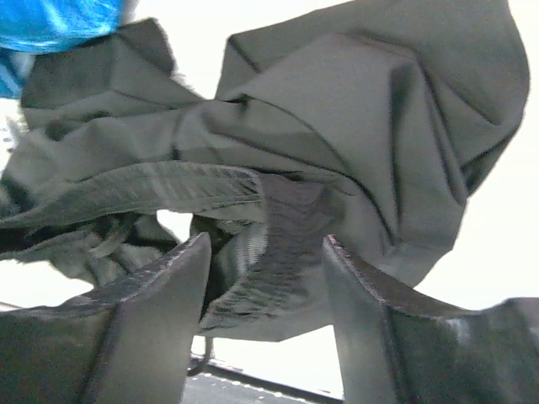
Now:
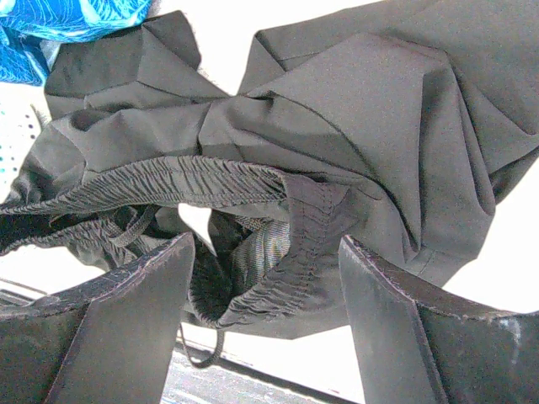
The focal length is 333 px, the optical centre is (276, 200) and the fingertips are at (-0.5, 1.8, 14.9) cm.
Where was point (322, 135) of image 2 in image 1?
[295, 135]
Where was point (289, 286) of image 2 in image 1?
[269, 286]
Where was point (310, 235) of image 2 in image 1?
[286, 234]
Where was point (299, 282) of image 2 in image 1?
[278, 281]
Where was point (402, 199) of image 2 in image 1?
[377, 194]
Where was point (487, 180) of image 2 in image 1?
[458, 172]
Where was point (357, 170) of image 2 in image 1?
[331, 167]
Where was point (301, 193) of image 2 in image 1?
[276, 192]
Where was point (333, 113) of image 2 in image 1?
[305, 112]
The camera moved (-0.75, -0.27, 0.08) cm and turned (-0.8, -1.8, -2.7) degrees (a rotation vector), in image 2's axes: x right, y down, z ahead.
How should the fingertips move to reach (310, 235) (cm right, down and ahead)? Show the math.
Match in image 1: (286, 234)
Lens distortion: small
With the camera's turn undone = (286, 234) rotated by (0.8, 1.8, 2.7) degrees = (295, 230)
Disparity in x = 295 - 310 = -15 px
Pixels from centre = 295 - 276 = 19 px
Depth = (focal length * move right - pixels from centre * move ahead) / disparity = (333 * (-0.75) - 19 * 0.08) / (-15) = (-249.75 - 1.52) / (-15) = -251.27 / (-15) = 16.8 cm
Right of the camera = (x - centre x) * depth / focal length = (310 - 276) * 16.8 / 333 = 1.7 cm
Down from the camera = (y - centre y) * depth / focal length = (235 - 200) * 16.8 / 333 = 1.8 cm
From the fingertips = (right, down, depth) - fingertips = (1.7, 1.8, 16.8) - (-0.5, 1.8, 14.9) = (2.2, 0.0, 1.9) cm
Would closing now pinch that exact spot? maybe
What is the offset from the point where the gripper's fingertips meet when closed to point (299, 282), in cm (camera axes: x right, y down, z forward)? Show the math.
Match in image 1: (278, 281)
Lens distortion: small
With the camera's turn undone = (278, 281) rotated by (0.8, 1.8, 2.7) degrees = (285, 276)
Disparity in x = 285 - 299 = -14 px
Pixels from centre = 285 - 276 = 9 px
Depth = (focal length * move right - pixels from centre * move ahead) / disparity = (333 * (-0.75) - 9 * 0.08) / (-14) = (-249.75 - 0.72) / (-14) = -250.47 / (-14) = 17.9 cm
Right of the camera = (x - centre x) * depth / focal length = (299 - 276) * 17.9 / 333 = 1.2 cm
Down from the camera = (y - centre y) * depth / focal length = (282 - 200) * 17.9 / 333 = 4.4 cm
From the fingertips = (right, down, depth) - fingertips = (1.2, 4.4, 17.9) - (-0.5, 1.8, 14.9) = (1.7, 2.6, 3.0) cm
Would closing now pinch that exact spot? no
